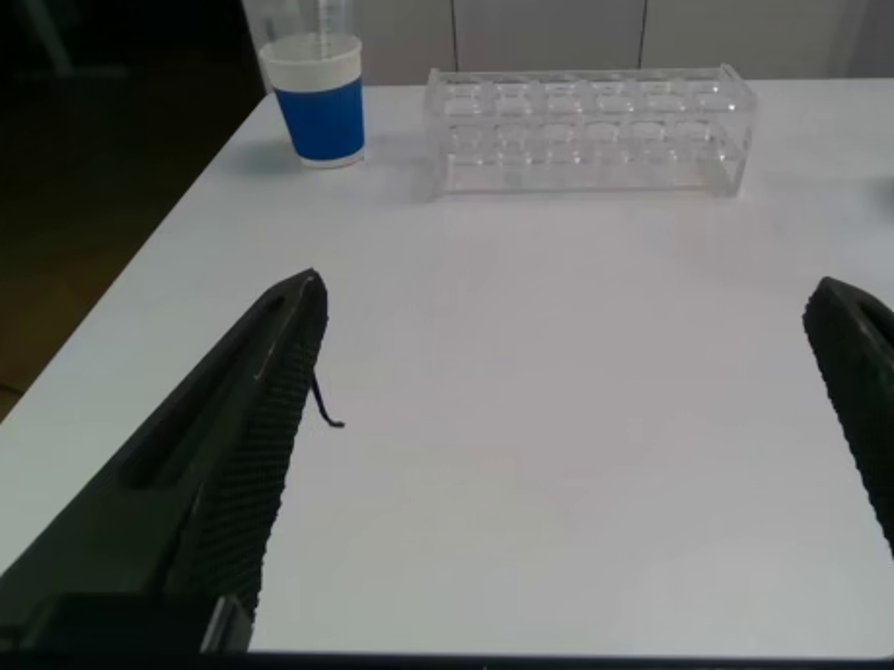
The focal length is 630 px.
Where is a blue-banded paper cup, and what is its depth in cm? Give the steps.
Location: (312, 67)
Edges: (310, 33), (313, 166)
Apparent span = sqrt((313 - 310)^2 + (166 - 33)^2) = 133 px
Physical span: about 10.2 cm
Depth = focal length * physical span / apparent span = 630 * 10.2 / 133 = 48.3 cm
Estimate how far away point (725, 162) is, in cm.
47.3
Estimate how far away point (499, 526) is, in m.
0.275
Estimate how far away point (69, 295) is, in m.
1.639
